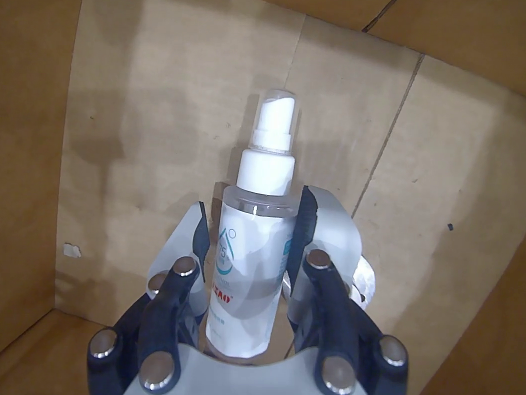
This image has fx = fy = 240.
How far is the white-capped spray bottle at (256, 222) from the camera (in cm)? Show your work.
Physical span ~ 3.4 cm
Opposite edges: (221, 218), (293, 228)
Span in pixels = sqrt((293 - 221)**2 + (228 - 218)**2) = 73 px
Distance = focal length * physical span / span in pixels = 240 * 3.4 / 73 = 11.2 cm
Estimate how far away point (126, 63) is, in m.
0.122
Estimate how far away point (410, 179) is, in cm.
13.1
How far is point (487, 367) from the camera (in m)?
0.133
